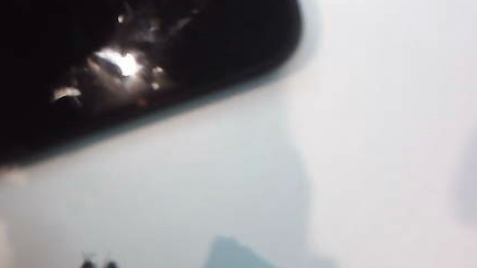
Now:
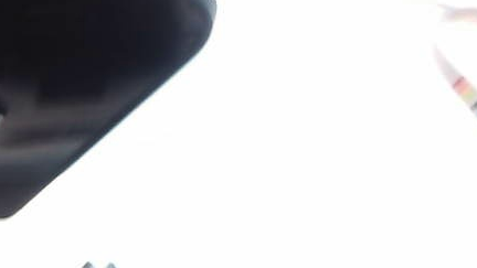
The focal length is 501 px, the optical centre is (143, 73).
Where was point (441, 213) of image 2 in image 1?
out of view
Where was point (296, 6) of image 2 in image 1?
out of view
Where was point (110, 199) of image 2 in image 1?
[168, 138]
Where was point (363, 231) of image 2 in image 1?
out of view
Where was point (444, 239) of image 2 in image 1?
out of view
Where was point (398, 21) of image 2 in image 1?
out of view
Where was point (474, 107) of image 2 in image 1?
out of view
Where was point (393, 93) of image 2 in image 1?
out of view
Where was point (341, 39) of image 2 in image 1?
out of view
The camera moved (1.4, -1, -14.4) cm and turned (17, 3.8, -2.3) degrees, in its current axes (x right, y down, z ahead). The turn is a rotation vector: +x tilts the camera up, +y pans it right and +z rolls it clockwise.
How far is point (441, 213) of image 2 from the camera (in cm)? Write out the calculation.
Same point in image 1: out of view, so can't triangulate
Depth by eye ~ 22.2 cm
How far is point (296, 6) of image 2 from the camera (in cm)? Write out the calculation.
Same point in image 1: out of view, so can't triangulate
Depth by eye ~ 27.1 cm
